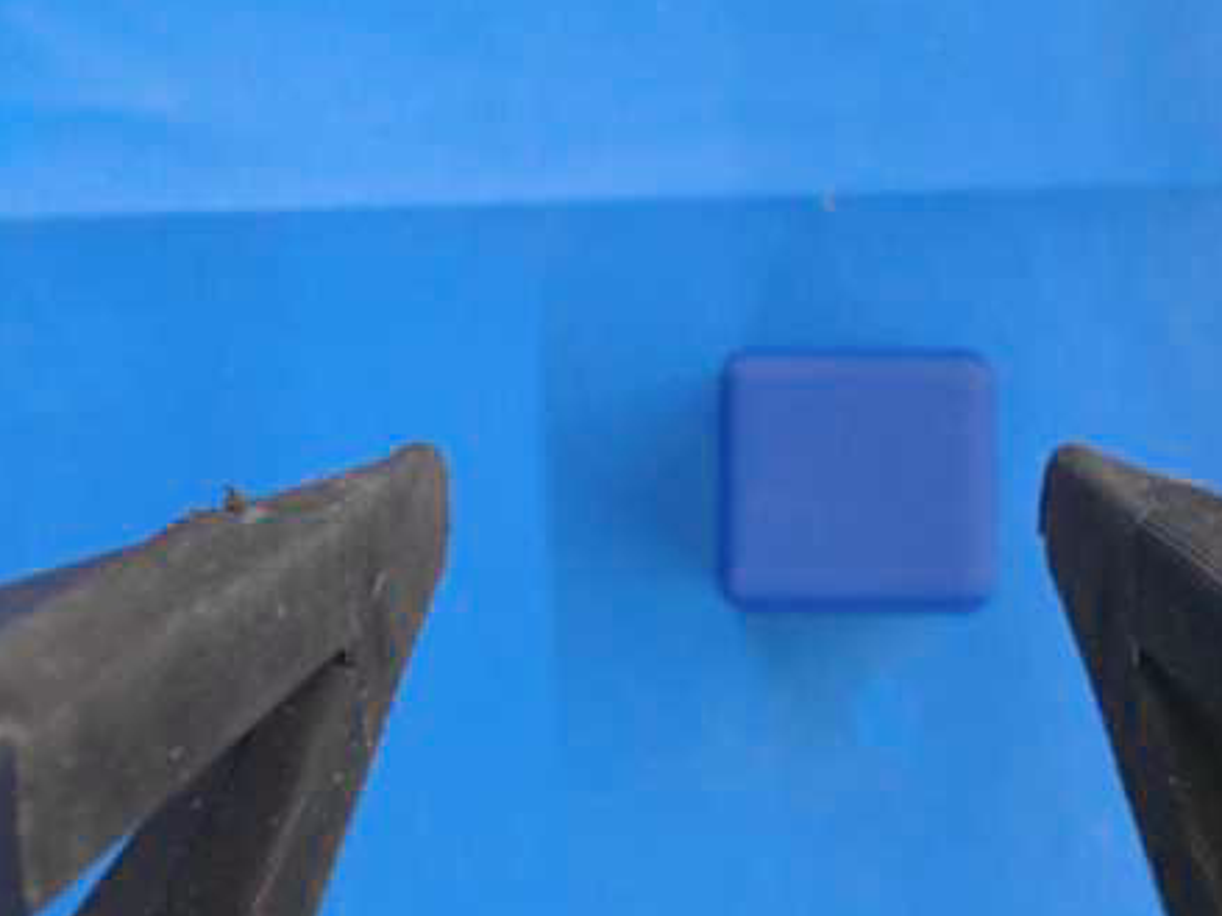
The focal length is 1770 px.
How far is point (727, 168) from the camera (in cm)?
30.3
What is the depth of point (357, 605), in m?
0.142
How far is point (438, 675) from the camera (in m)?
0.298
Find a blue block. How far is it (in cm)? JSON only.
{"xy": [858, 483], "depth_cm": 26.0}
